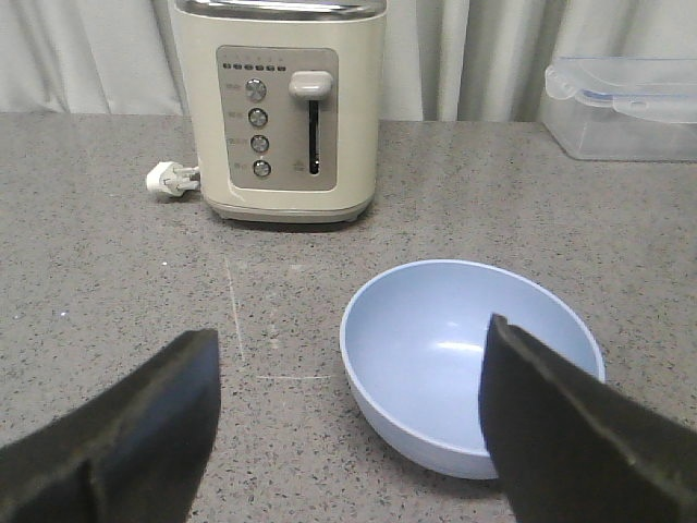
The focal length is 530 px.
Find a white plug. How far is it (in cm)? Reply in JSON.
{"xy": [170, 179], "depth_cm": 47.4}
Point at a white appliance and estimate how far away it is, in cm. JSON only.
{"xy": [281, 75], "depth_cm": 36.9}
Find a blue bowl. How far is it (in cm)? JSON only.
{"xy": [415, 324], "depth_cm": 33.8}
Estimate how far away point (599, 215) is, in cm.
48.6
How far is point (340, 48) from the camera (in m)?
0.360
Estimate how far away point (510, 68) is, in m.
0.639
